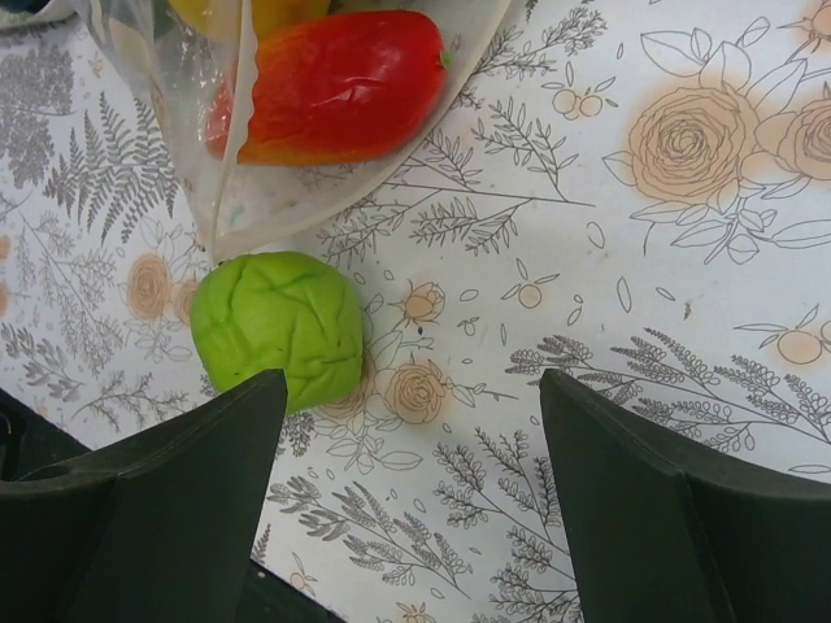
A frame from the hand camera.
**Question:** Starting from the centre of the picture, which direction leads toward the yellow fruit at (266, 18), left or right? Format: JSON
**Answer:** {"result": "left"}

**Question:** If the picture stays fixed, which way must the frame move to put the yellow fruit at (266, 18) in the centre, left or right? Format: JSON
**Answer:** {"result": "left"}

